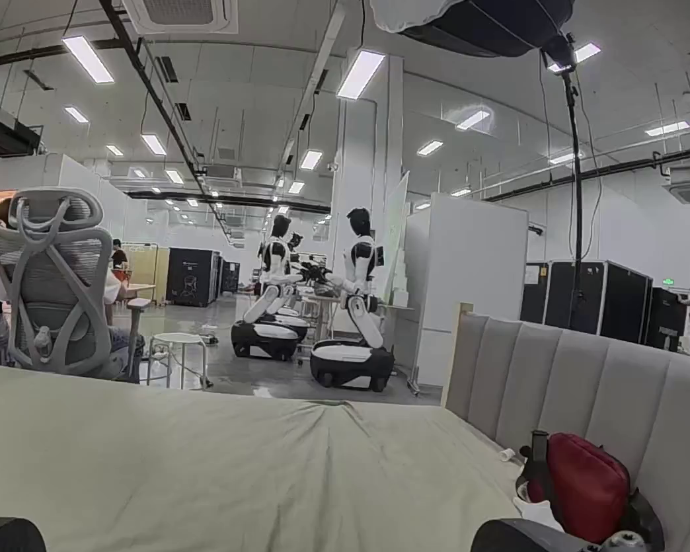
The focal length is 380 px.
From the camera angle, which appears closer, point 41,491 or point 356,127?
point 41,491

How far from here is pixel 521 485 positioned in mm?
678

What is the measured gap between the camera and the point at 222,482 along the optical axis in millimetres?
597

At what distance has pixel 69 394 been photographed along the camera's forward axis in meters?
0.842

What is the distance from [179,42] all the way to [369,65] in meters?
3.812

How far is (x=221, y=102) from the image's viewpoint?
6776 mm

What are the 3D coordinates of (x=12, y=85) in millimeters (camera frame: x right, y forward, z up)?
(-5839, 4637, 4012)

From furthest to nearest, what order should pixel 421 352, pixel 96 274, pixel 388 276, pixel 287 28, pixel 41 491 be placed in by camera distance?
pixel 287 28, pixel 388 276, pixel 421 352, pixel 96 274, pixel 41 491

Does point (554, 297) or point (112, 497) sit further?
point (554, 297)

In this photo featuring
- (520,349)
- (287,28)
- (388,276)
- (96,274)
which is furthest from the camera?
(287,28)

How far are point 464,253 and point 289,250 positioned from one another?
179.1cm

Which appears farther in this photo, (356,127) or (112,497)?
(356,127)

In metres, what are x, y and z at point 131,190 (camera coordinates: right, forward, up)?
(-4.384, 7.012, 1.981)

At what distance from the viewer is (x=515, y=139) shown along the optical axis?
24.296ft

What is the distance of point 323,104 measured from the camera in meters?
6.778

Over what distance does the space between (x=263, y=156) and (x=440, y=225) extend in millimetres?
5633

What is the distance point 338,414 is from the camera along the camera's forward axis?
108.5 cm

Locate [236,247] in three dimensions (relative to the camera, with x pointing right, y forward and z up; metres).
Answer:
(-2.157, 7.408, 0.607)

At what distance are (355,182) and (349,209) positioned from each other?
48.1cm

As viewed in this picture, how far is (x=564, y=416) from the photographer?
756mm

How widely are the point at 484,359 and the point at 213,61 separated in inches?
272.79

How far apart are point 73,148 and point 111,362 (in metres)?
7.177

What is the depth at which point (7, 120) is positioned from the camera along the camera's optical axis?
4281 millimetres
